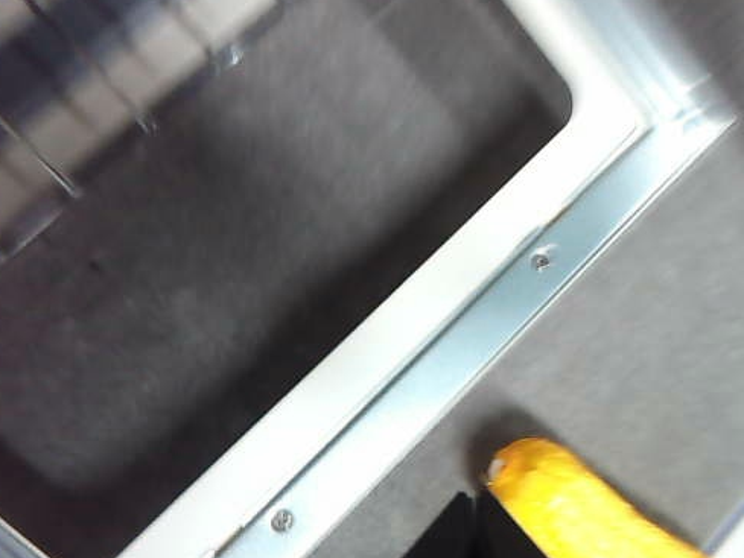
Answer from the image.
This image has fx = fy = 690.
| the corn at (623, 540) alignment move from the tool axis | 0.055m right, then 0.090m down |
| lens-to-corn at (623, 540) distance | 0.262m |
